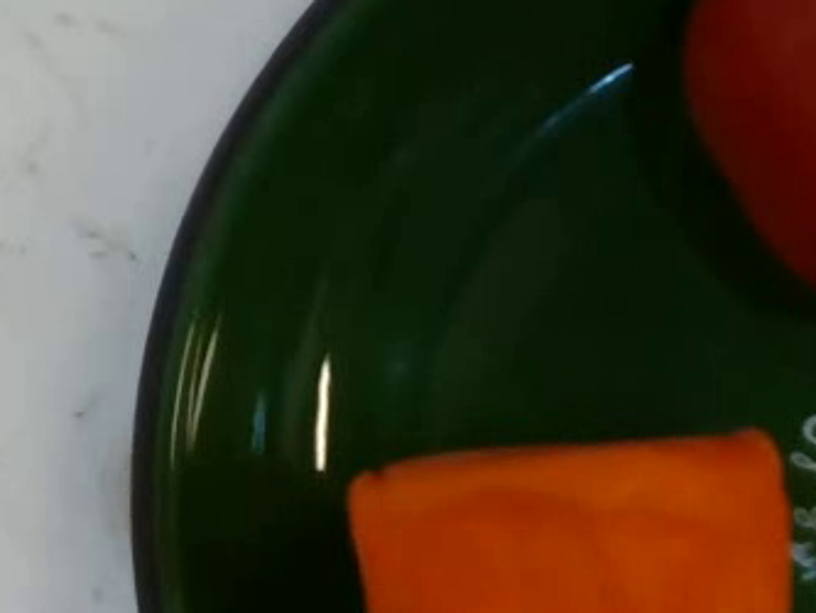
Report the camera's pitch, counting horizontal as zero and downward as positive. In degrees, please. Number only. 77
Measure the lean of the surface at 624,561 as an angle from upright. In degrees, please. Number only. 77
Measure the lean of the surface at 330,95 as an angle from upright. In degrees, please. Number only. 48
